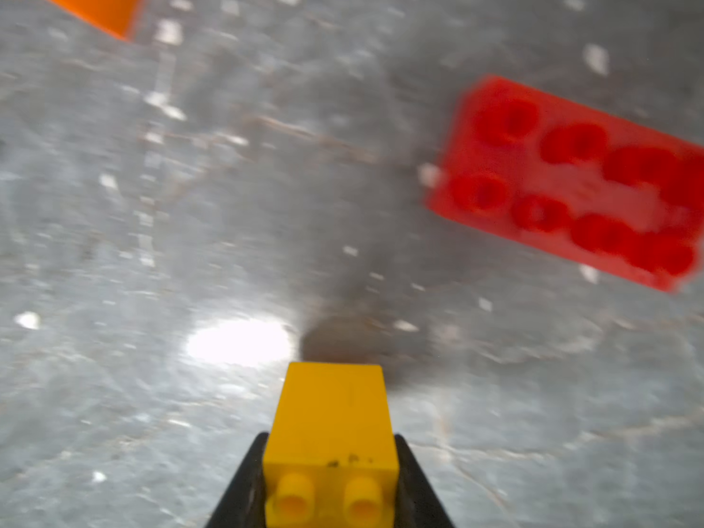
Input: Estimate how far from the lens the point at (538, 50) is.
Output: 9.2 centimetres
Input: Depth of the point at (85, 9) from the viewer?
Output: 7.7 centimetres
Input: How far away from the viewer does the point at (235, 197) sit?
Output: 10.3 centimetres
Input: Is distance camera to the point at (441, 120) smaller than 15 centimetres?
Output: Yep
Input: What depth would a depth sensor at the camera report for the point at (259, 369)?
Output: 11.9 centimetres
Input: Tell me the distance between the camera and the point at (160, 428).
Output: 12.8 centimetres
